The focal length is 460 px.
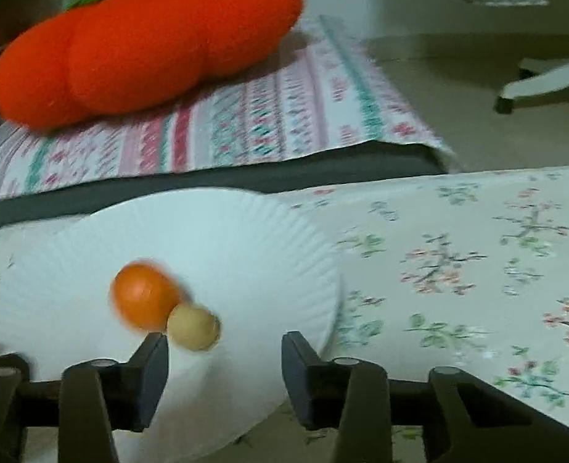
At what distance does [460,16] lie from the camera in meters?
1.537

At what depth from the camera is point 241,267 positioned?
0.881ft

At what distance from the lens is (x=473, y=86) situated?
1367mm

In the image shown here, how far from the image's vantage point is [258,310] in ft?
0.786

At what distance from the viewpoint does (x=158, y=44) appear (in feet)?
1.132

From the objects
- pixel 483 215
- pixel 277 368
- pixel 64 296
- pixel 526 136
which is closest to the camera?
pixel 277 368

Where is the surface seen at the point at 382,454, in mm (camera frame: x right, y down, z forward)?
(16, 34, 63)

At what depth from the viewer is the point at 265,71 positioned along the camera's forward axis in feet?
1.443

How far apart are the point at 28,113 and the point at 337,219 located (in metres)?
0.305

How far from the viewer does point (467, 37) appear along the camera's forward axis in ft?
5.152

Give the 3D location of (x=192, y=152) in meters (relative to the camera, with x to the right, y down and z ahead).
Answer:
(-0.074, -0.064, 0.365)

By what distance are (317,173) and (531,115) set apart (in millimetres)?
1092

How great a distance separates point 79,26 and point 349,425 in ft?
1.353

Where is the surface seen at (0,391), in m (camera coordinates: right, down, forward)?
(-0.054, 0.031, 0.072)

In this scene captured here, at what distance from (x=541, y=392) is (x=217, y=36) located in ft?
1.144

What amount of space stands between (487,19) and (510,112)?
1.954ft

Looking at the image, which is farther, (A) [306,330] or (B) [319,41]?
(B) [319,41]

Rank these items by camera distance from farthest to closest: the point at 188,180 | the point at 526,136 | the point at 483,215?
the point at 526,136, the point at 188,180, the point at 483,215

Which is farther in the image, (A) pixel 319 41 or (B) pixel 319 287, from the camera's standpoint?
(A) pixel 319 41

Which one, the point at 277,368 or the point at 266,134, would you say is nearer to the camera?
the point at 277,368

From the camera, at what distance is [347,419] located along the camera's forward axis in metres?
0.075

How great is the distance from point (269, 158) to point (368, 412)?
29.6cm

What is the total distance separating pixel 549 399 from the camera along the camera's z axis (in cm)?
18.6
